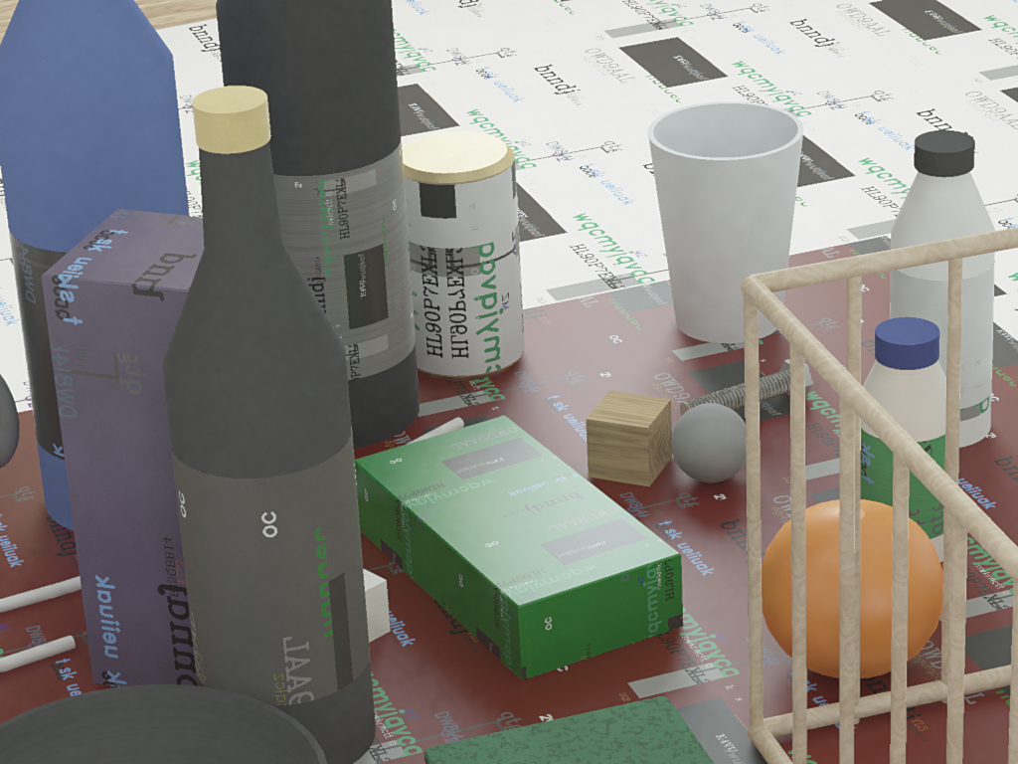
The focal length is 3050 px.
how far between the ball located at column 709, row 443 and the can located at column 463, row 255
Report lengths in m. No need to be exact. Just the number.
0.2
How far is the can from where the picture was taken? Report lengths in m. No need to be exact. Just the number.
1.6
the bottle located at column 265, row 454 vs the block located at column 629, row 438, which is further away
block
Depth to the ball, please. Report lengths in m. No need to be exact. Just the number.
1.5
